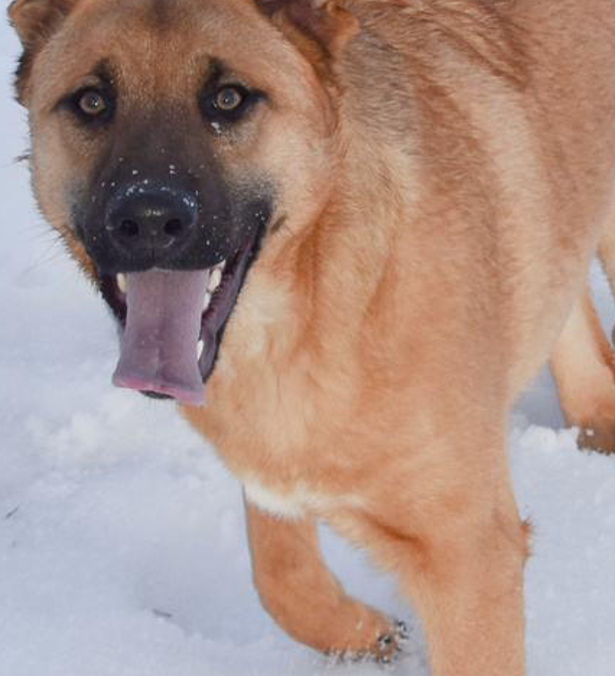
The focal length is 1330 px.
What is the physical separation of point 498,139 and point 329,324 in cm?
61

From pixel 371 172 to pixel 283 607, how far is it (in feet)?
3.21

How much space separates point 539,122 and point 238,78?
809mm

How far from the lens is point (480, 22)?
2.65 metres

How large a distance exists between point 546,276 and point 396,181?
56cm

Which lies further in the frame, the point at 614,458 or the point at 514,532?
the point at 614,458

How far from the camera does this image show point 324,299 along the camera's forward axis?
2.19m

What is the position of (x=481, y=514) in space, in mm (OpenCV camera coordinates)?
(300, 305, 2307)

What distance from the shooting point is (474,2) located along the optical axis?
8.77 feet

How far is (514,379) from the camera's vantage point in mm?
2625

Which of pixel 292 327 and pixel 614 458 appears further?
pixel 614 458

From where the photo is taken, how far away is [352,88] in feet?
7.51

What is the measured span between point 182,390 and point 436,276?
490 mm

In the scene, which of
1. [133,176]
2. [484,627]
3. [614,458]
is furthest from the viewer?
[614,458]

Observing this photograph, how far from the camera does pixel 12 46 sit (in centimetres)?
480

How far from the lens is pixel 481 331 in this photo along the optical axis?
2338 mm

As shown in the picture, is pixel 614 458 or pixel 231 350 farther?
pixel 614 458

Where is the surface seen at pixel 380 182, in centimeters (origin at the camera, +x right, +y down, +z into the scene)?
(12, -26, 221)

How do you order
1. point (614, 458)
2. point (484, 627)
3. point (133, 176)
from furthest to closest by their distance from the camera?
point (614, 458) → point (484, 627) → point (133, 176)

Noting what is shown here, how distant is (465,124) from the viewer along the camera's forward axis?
2500mm

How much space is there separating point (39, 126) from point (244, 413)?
1.93 ft

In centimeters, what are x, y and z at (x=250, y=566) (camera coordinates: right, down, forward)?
(-12, 51, 303)

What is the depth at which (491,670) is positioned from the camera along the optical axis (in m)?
2.35
